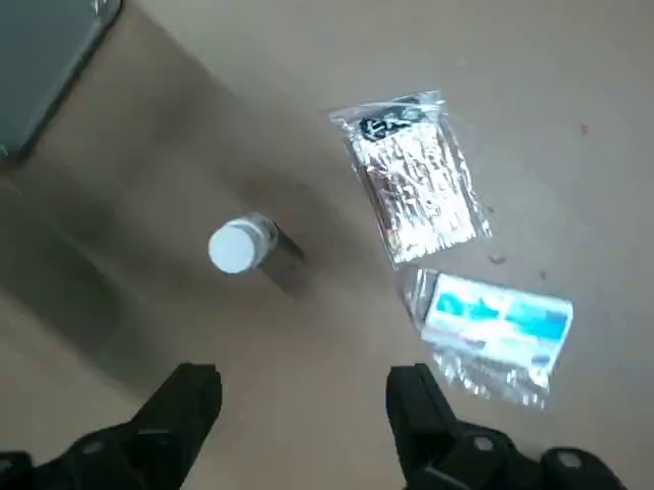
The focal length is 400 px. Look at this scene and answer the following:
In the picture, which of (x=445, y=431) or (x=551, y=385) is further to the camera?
(x=551, y=385)

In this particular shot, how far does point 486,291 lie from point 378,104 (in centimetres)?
15.4

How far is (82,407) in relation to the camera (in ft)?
1.118

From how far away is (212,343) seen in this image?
12.49 inches

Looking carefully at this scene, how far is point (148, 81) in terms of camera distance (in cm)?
28.1

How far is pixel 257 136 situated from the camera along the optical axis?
11.09 inches

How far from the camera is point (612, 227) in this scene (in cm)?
27.1

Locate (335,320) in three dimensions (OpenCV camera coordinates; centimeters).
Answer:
(0.4, 5.4, 30.4)

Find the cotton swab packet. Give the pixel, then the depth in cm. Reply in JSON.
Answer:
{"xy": [415, 183], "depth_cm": 27.8}

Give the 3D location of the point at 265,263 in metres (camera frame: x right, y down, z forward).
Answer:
(-0.049, 0.011, 0.300)

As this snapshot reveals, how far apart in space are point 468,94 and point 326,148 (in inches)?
4.01

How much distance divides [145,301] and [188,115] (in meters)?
0.149

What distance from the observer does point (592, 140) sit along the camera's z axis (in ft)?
0.859

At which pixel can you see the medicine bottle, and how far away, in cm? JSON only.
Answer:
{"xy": [241, 247], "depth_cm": 23.9}

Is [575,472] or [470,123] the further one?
[470,123]

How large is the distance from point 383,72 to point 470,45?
0.059 meters

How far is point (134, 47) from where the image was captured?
277 mm

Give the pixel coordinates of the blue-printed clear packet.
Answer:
[496, 322]

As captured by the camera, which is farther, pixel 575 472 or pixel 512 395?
pixel 512 395

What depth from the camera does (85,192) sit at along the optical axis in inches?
11.89
